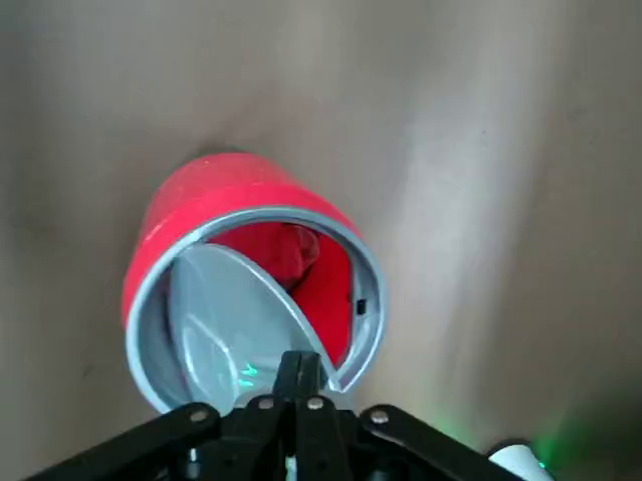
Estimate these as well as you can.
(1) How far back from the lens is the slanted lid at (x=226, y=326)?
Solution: 196 millimetres.
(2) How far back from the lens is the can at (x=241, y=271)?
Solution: 191 millimetres.
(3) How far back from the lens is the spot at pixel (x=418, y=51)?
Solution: 440 millimetres.
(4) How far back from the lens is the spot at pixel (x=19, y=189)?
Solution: 362 millimetres.
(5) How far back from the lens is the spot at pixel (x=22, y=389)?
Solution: 419 millimetres.
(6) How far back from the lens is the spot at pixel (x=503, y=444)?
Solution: 723 millimetres.
